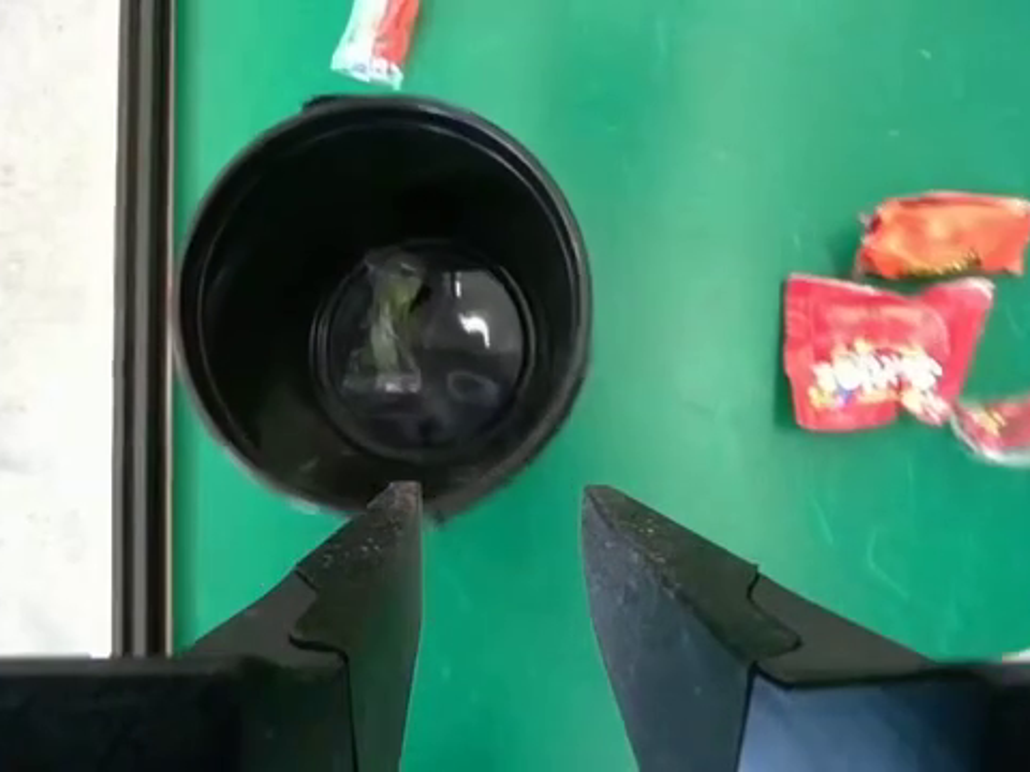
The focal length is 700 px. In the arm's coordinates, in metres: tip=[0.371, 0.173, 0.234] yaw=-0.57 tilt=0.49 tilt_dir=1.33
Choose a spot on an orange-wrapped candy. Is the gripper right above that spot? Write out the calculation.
Orange-wrapped candy: pixel (938, 234)
Where the gripper would land: (548, 484)
Error right in the image ≈ 0.175 m
Error up in the image ≈ 0.109 m
Image right, in the arm's axes = (cos(yaw), sin(yaw)) = (cos(-0.57), sin(-0.57)) = (0.842, -0.540)
Image up, in the arm's axes = (-sin(yaw), cos(yaw)) = (0.540, 0.842)
Move = error right * image right + error up * image up = 0.175 * (0.842, -0.540) + 0.109 * (0.540, 0.842) = (0.206, -0.003) m
Target = tip + move = (0.371, 0.173) + (0.206, -0.003) = (0.577, 0.170) m
Distance to move = sqrt(0.206^2 + (-0.003)^2) = 0.206 m
Lined up (within 0.02 m)? 0.206 >= 0.02, so no
